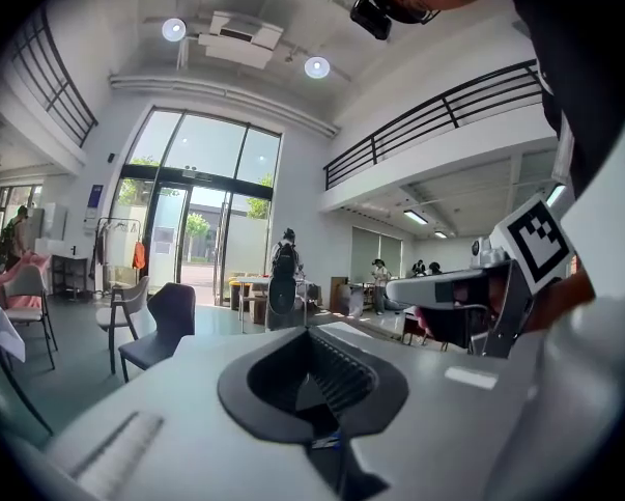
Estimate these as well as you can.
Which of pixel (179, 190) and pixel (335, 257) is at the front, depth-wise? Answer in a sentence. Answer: Checking pixel (179, 190) against pixel (335, 257), the one with less depth is pixel (179, 190).
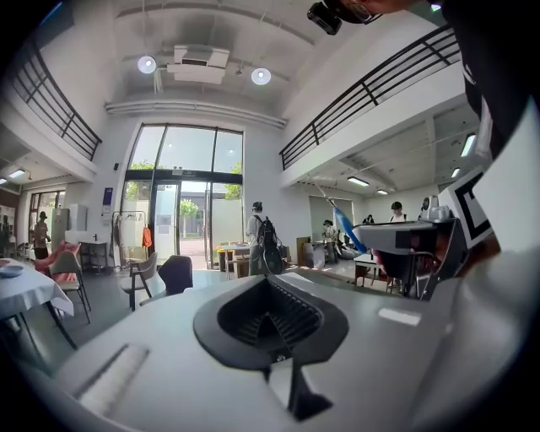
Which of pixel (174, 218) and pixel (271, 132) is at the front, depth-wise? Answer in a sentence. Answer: Checking pixel (174, 218) against pixel (271, 132), the one with less depth is pixel (174, 218).
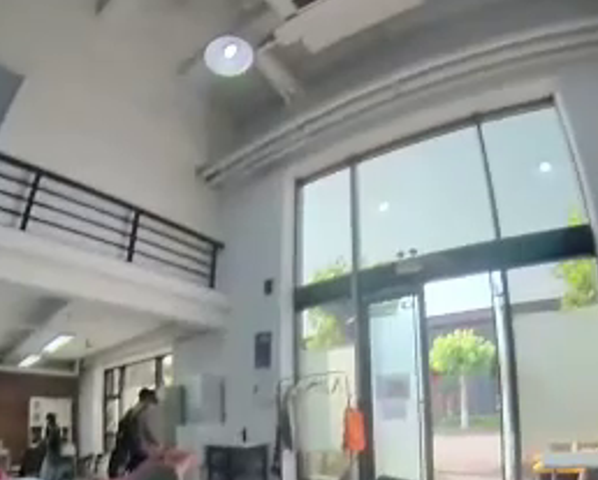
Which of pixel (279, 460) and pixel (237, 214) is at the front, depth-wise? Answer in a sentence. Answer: Checking pixel (279, 460) against pixel (237, 214), the one with less depth is pixel (279, 460).
